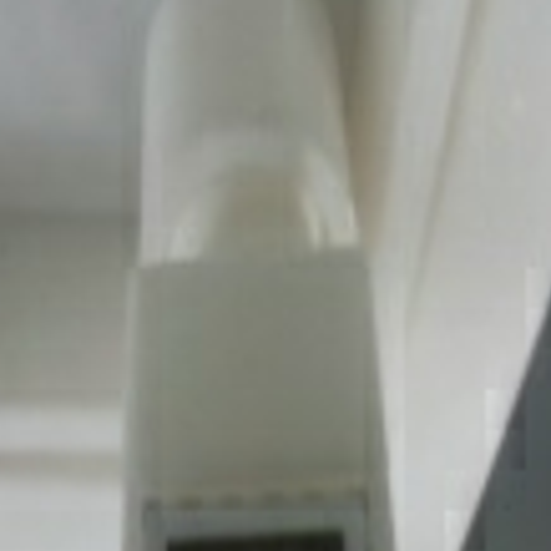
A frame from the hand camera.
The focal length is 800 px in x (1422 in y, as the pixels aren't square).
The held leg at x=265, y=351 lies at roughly 8.3 centimeters from the camera.
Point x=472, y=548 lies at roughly 21.2 centimeters from the camera.
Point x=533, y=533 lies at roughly 21.1 centimeters from the camera.
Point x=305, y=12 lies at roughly 12.6 centimeters from the camera.
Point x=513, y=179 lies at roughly 11.7 centimeters from the camera.
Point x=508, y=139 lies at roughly 11.3 centimeters from the camera.
